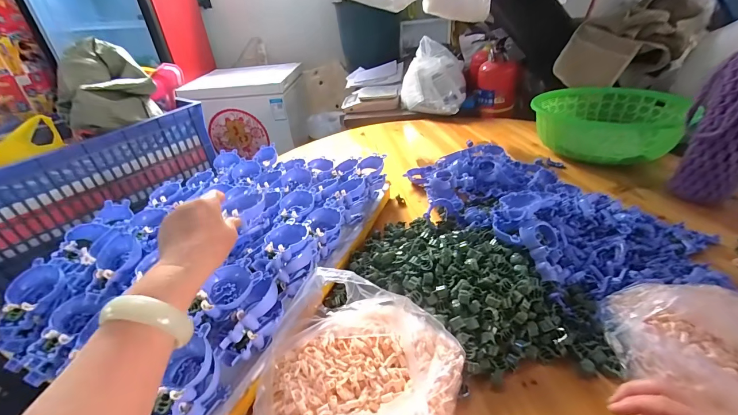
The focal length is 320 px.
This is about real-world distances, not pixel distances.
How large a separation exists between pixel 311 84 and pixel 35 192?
1.612 metres

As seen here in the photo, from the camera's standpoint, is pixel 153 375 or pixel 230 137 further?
pixel 230 137

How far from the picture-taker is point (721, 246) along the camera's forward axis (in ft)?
1.665

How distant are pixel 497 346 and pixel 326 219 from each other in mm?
328

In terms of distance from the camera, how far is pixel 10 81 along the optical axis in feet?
5.262

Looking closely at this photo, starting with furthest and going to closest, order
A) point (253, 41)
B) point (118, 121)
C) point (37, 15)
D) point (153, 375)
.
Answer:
point (253, 41)
point (37, 15)
point (118, 121)
point (153, 375)

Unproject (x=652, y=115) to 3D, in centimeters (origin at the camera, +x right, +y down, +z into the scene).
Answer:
(78.7, -25.7, 90.4)

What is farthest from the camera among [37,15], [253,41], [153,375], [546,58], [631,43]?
[253,41]

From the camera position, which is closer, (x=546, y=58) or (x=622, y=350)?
(x=622, y=350)

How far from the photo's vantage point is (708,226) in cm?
60.8

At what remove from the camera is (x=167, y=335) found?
268 mm

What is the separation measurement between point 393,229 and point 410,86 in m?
0.823

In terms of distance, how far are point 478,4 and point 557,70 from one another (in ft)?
1.238

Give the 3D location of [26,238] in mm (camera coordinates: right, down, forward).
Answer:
(-1088, 100, 1032)

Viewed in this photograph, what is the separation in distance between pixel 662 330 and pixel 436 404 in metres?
0.275

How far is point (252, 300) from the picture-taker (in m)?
0.425

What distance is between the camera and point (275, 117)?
1714 mm

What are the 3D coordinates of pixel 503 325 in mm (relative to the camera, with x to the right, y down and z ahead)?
(169, 148, 409)

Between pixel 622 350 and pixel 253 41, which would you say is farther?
pixel 253 41

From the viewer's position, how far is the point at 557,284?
43.1cm

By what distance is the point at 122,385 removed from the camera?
23.1 cm

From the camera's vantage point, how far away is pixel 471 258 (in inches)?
17.89

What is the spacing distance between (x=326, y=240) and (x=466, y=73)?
1.231 metres
